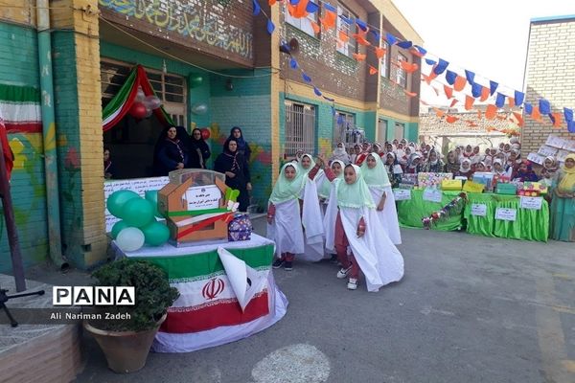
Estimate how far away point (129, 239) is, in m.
3.613
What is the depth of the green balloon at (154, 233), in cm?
373.0
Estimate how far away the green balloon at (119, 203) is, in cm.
384.9
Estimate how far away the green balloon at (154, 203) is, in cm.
415.2
